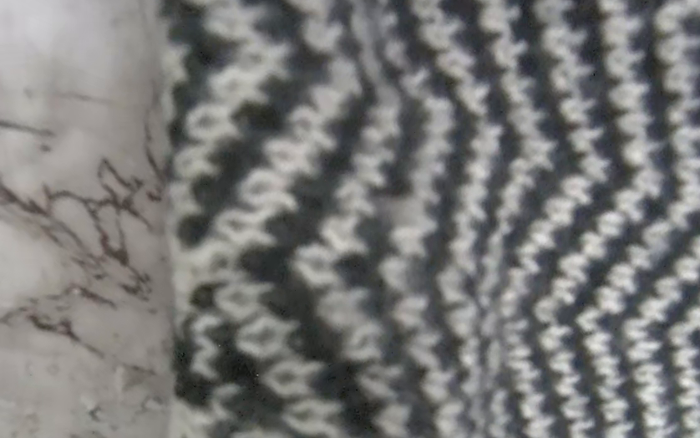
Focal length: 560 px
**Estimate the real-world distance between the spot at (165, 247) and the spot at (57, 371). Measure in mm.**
25 mm.

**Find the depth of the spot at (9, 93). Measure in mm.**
74 mm.

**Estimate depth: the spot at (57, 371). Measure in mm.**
77 mm.

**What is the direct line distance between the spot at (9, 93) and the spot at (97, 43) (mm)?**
14 mm.

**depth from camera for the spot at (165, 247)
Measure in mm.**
86 mm.

